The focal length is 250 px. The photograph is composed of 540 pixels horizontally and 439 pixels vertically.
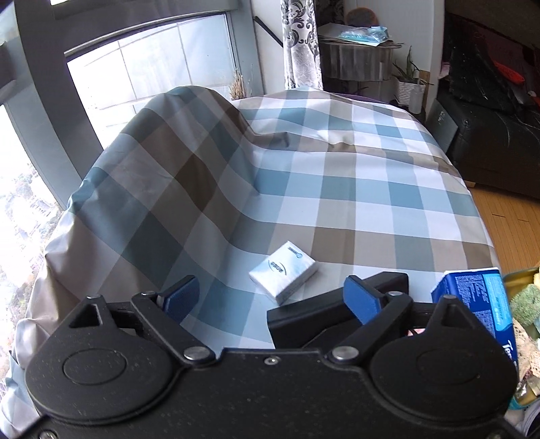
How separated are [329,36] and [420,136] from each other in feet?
1.580

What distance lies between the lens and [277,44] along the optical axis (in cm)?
104.8

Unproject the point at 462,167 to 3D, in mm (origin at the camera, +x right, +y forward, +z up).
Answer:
(826, 855, 231)

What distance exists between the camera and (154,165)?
0.279m

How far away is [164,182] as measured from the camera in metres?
0.285

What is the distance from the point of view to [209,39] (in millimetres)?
1043

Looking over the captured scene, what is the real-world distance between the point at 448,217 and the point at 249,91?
1217mm

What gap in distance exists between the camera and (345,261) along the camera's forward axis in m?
0.340

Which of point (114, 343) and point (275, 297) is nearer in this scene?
point (114, 343)

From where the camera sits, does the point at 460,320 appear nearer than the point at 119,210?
Yes

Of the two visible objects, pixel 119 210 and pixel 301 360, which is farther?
pixel 119 210

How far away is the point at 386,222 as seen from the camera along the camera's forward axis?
373 millimetres

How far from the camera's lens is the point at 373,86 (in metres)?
0.953

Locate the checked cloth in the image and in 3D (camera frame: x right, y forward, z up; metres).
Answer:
[338,189], at (0.115, 0.435, 0.055)

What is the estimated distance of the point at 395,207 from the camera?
1.283ft

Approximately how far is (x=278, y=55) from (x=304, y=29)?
429 millimetres

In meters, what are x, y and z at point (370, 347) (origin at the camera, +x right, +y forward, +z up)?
(0.028, 0.063, -0.037)

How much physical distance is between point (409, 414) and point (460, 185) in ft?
1.755

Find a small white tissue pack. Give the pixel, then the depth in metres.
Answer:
(284, 272), 0.310 metres

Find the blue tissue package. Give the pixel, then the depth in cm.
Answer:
(479, 297), 20.7 cm
